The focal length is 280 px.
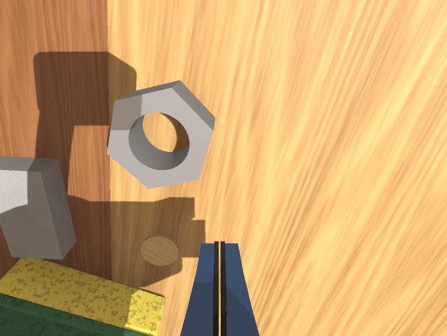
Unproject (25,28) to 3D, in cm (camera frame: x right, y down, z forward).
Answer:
(-8.0, -5.6, 11.1)

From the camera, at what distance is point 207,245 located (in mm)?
94

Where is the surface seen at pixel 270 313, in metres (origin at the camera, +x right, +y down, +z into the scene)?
(0.031, 0.095, 0.180)

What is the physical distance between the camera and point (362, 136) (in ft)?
0.421

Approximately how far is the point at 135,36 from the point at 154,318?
147mm

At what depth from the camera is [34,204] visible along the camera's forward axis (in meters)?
0.129

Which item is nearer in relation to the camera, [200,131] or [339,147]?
[200,131]

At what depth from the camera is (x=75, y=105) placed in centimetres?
12.4

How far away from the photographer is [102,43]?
113 mm

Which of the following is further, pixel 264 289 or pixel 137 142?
pixel 264 289

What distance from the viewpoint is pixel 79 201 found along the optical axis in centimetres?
14.5

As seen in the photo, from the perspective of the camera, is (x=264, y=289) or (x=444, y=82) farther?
(x=264, y=289)

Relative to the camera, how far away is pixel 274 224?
0.150 meters

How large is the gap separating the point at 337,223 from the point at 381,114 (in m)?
0.061

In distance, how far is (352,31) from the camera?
11.0 cm

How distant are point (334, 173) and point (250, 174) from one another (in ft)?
0.136

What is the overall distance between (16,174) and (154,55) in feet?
0.264
